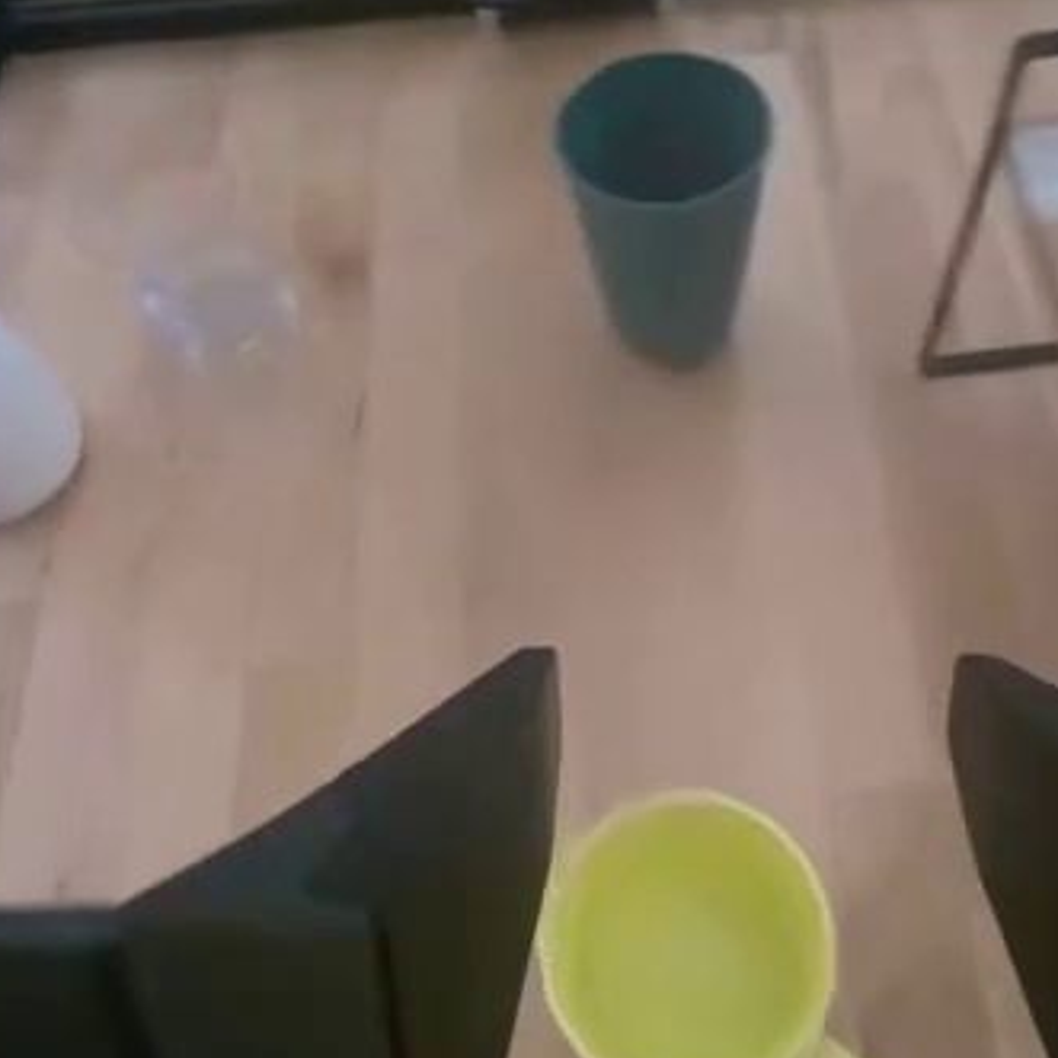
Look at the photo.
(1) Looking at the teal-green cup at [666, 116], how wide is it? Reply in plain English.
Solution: I'd estimate 0.070 m.
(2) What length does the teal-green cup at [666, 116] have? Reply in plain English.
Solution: Somewhere around 0.129 m.
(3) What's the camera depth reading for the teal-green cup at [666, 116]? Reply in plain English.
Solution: 0.442 m from the camera.
